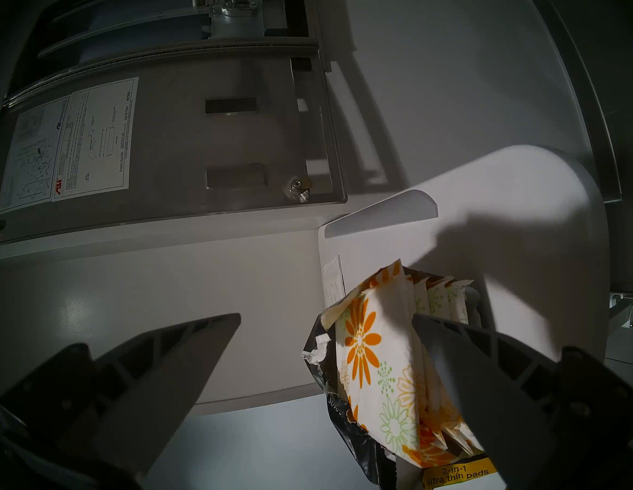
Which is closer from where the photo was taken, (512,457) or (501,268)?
(512,457)

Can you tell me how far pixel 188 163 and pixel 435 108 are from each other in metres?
0.50

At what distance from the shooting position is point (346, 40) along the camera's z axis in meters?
0.50

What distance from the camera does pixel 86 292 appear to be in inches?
24.61

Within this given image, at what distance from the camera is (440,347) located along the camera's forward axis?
3.50 inches

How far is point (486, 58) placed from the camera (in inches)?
22.02

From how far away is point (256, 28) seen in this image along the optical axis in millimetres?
428

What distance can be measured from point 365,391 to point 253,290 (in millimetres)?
598

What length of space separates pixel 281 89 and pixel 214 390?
29.12 inches

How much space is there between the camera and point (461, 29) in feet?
1.81

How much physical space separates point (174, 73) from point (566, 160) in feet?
1.73

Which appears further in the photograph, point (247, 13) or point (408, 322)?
point (247, 13)

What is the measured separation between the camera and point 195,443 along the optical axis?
2.03 metres

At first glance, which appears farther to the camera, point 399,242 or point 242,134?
point 242,134

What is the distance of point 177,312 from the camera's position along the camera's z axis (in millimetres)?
668

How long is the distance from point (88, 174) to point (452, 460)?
515 mm

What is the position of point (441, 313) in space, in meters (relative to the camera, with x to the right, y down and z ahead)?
(0.077, 0.042, 0.154)

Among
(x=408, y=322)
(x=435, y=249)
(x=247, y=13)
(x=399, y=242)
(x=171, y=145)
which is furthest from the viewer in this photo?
(x=247, y=13)

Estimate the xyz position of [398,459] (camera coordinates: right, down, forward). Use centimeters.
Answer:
(4.3, 11.4, 12.2)

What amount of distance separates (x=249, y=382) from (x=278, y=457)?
213.2cm

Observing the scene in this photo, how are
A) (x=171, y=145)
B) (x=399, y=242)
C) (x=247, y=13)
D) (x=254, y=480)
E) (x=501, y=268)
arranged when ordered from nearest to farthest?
(x=501, y=268) → (x=399, y=242) → (x=171, y=145) → (x=247, y=13) → (x=254, y=480)

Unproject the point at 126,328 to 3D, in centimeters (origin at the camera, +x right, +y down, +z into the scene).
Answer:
(-50.8, 22.1, 64.1)

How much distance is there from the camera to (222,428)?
2.07m
